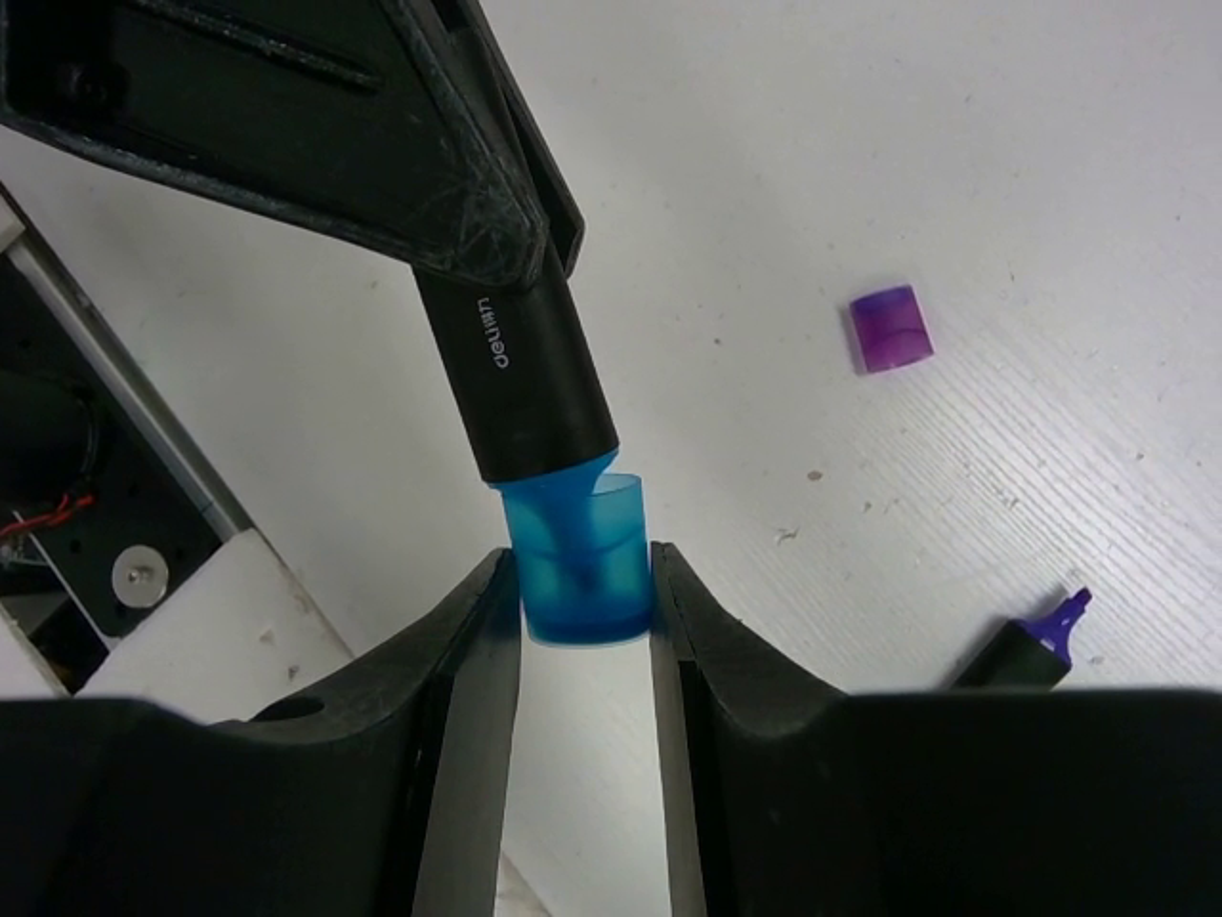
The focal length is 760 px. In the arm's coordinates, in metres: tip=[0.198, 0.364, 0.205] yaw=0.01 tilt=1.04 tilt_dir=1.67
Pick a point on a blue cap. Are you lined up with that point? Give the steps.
Blue cap: at (575, 520)
Where the gripper would land if it went straight down: (588, 561)
Offset right in the picture ≈ 0.002 m
Offset up in the picture ≈ 0.006 m
Picture right, in the arm's axes = (cos(yaw), sin(yaw)) = (cos(0.01), sin(0.01)) = (1.000, 0.010)
Picture up, in the arm's axes = (-sin(yaw), cos(yaw)) = (-0.010, 1.000)
Move = offset right · picture right + offset up · picture up = 0.002 · (1.000, 0.010) + 0.006 · (-0.010, 1.000) = (0.002, 0.006) m
Goal = tip + move = (0.198, 0.364) + (0.002, 0.006) = (0.200, 0.370) m
Distance to move = √(0.002² + 0.006²) = 0.006 m
Lined up (within 0.02 m)? 0.006 < 0.02, so yes
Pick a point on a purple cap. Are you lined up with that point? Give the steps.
Purple cap: at (888, 323)
Where the gripper would land if it went straight down: (588, 561)
Offset right in the picture ≈ 0.093 m
Offset up in the picture ≈ 0.098 m
Picture right, in the arm's axes = (cos(yaw), sin(yaw)) = (cos(0.01), sin(0.01)) = (1.000, 0.010)
Picture up, in the arm's axes = (-sin(yaw), cos(yaw)) = (-0.010, 1.000)
Move = offset right · picture right + offset up · picture up = 0.093 · (1.000, 0.010) + 0.098 · (-0.010, 1.000) = (0.092, 0.099) m
Goal = tip + move = (0.198, 0.364) + (0.092, 0.099) = (0.290, 0.463) m
Distance to move = √(0.092² + 0.099²) = 0.135 m
Lined up (within 0.02 m)? 0.135 ≥ 0.02, so no
